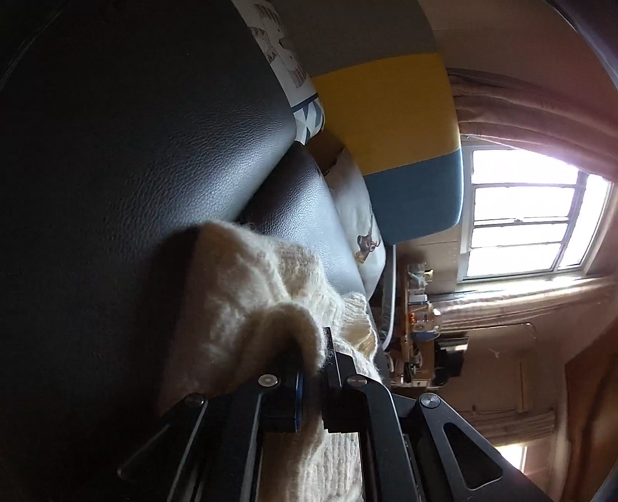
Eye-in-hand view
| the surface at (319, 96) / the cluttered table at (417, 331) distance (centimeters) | 167 |
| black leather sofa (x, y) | (135, 154) |
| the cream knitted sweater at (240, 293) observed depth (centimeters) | 10 |
